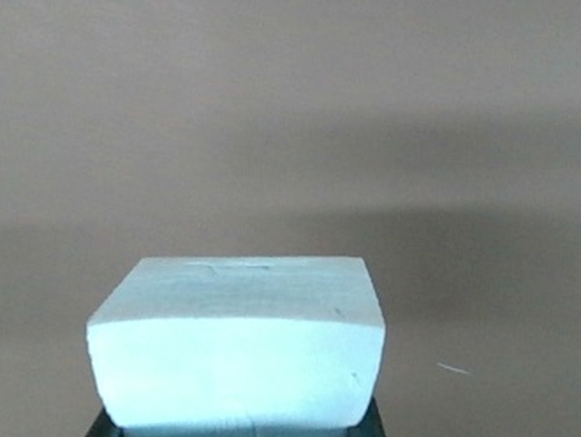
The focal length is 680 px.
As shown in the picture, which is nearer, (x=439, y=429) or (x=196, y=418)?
(x=196, y=418)

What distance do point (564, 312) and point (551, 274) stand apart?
2.6 centimetres

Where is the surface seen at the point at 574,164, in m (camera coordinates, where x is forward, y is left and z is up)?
(0.371, -0.155, 0.029)

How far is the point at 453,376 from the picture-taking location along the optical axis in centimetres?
40.4

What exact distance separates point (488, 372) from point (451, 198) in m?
0.110

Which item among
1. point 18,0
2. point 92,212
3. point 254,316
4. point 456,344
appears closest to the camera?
point 254,316

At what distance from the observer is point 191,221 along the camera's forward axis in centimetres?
37.5

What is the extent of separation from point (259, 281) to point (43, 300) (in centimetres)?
25.7

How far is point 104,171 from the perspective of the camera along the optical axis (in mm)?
367

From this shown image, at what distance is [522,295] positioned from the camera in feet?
1.282

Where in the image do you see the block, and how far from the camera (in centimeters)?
(240, 339), 13.8 centimeters

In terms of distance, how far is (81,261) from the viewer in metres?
0.380

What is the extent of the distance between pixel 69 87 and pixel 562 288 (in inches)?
11.57

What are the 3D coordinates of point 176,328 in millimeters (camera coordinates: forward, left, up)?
(138, 23, -22)

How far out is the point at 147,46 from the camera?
349 millimetres

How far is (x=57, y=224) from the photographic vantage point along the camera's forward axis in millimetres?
374

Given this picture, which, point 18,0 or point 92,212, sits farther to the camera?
point 92,212

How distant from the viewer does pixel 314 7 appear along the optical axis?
0.346m
